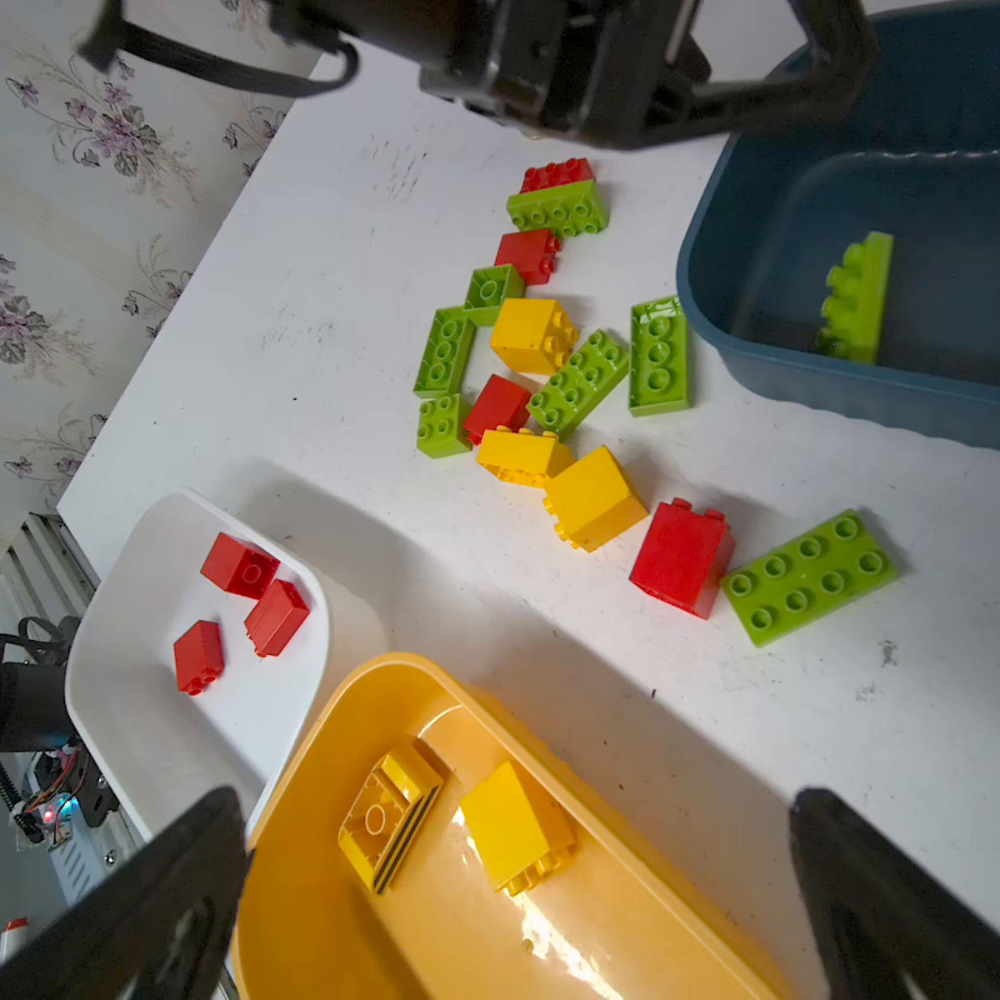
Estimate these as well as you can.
Should someone push the red lego @ [688, 547] rightward, as the camera sees it, to bring it within the gripper's reach?
No
From which side should air be blown at the red lego @ [688, 547] to move it away from the photo's middle, left or right?
Left
Which image direction, left or right, takes a centred tool away from the white plastic tray @ [172, 744]?
Right
